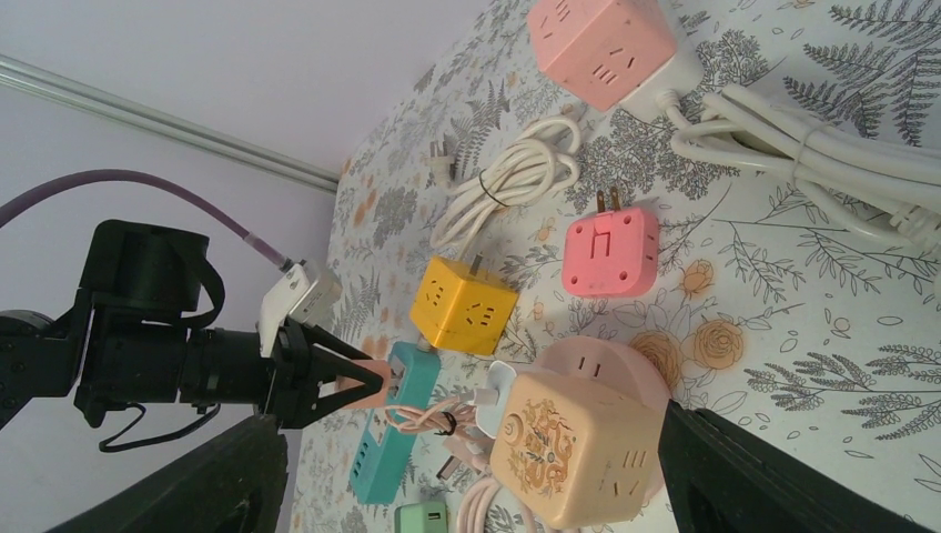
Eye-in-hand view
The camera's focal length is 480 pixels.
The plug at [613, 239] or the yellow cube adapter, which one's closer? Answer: the plug
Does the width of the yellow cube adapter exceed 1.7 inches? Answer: yes
